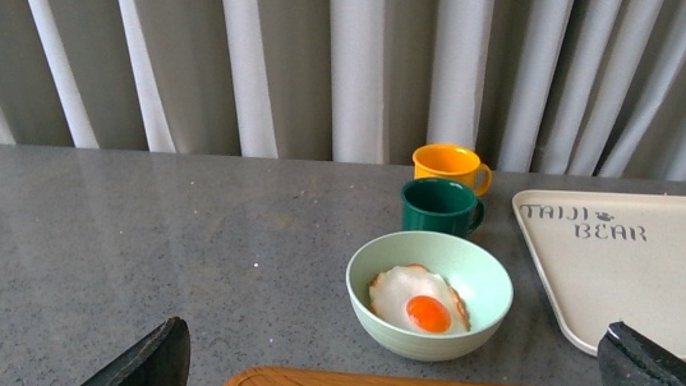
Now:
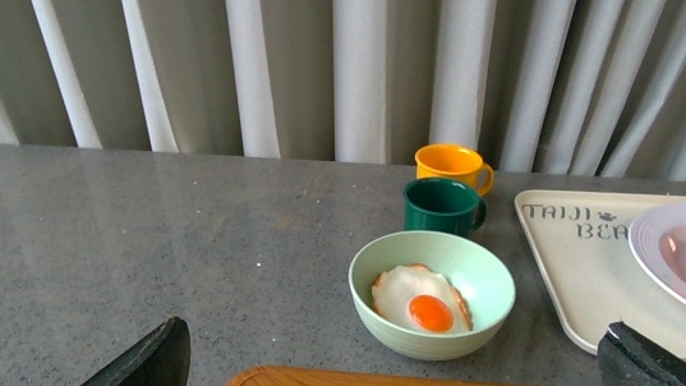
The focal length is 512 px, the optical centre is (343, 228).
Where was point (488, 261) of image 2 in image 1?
[486, 261]
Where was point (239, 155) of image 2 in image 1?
[237, 155]
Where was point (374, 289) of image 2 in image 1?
[372, 290]
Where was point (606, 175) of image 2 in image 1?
[603, 175]
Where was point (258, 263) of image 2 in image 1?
[256, 264]
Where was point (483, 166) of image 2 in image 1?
[481, 166]
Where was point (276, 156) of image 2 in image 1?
[274, 156]
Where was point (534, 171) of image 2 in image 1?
[532, 171]
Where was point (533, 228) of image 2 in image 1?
[531, 228]
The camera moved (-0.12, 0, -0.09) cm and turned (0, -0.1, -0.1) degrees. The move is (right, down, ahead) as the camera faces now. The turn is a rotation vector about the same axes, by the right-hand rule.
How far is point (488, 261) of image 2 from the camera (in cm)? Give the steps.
Same point in image 1: (486, 261)
Lens distortion: small
Without the rotation = (486, 261) rotated by (0, 0.1, 0.1) degrees = (487, 261)
Disparity in x = 487 - 488 = -1 px, too small to triangulate
Depth by eye ~ 43.4 cm
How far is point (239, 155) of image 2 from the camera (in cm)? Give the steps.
Same point in image 1: (237, 155)
Lens distortion: small
Without the rotation = (237, 155) rotated by (0, 0.1, 0.1) degrees = (238, 155)
Disparity in x = 238 - 239 = -1 px, too small to triangulate
Depth by eye ~ 75.2 cm
